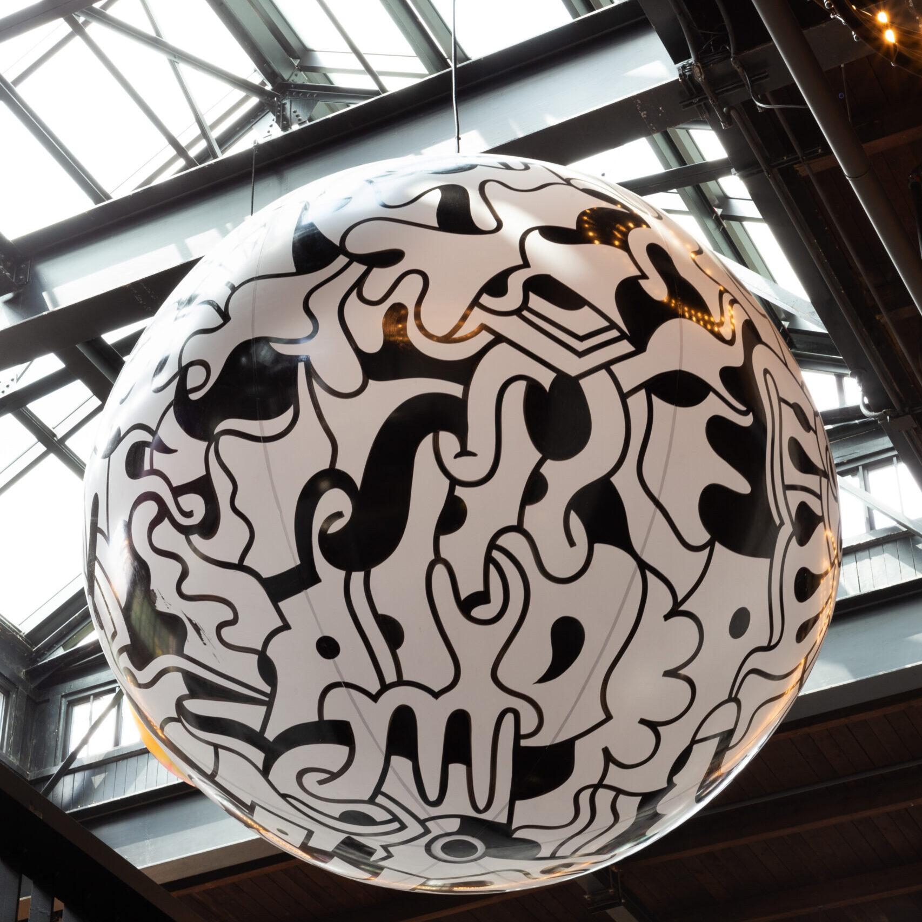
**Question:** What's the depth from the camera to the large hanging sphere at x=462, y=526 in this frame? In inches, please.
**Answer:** 188.8 inches

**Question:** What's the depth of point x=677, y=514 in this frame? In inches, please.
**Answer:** 192.0 inches

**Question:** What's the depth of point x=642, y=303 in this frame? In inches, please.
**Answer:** 196.2 inches

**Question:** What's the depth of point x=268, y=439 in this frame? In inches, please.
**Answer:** 191.7 inches

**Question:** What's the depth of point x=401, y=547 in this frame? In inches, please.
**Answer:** 189.4 inches

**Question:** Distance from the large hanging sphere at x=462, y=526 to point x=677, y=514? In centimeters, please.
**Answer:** 56.9 centimeters

